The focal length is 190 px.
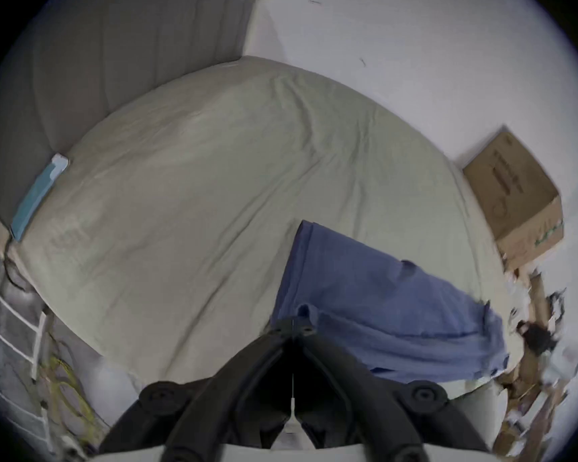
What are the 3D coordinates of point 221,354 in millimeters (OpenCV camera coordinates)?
(-59, 106, 135)

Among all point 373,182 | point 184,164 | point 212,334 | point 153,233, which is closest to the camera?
point 212,334

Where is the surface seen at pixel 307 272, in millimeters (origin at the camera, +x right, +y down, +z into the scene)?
(19, 44, 196)

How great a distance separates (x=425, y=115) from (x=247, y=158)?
3.595ft

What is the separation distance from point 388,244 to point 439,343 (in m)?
0.181

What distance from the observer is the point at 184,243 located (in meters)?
0.174

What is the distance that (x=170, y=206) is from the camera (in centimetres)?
18.9

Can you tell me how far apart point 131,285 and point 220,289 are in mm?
90

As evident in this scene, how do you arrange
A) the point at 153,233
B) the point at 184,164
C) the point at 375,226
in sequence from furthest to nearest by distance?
the point at 375,226
the point at 184,164
the point at 153,233

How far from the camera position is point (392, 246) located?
260mm

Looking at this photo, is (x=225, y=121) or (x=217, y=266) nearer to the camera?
(x=217, y=266)

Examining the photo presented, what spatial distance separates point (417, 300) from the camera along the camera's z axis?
22.3 centimetres

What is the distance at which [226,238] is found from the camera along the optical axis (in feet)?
0.624

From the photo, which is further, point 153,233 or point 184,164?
point 184,164

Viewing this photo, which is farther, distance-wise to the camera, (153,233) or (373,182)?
(373,182)

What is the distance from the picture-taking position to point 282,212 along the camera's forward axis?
0.228 m

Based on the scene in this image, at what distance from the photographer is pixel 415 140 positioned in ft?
2.005

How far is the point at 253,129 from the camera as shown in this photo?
0.984 feet

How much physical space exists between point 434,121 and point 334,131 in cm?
90.5

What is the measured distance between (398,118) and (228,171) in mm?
895

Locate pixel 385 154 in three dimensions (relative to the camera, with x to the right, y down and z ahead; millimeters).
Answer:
(237, -193, 412)

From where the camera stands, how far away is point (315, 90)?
1.699ft

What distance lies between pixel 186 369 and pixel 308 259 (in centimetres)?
16.3
